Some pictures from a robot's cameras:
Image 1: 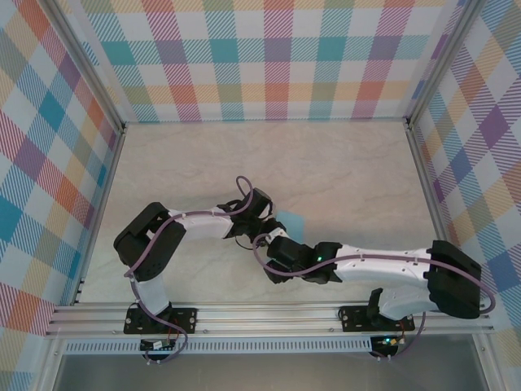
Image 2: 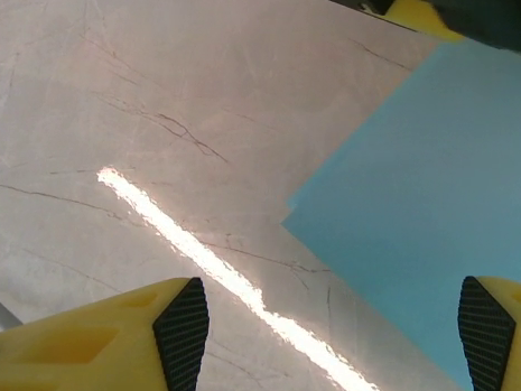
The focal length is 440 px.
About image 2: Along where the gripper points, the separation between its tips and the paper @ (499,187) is 0.06 meters.
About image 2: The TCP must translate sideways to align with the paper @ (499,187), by 0.06 meters right.
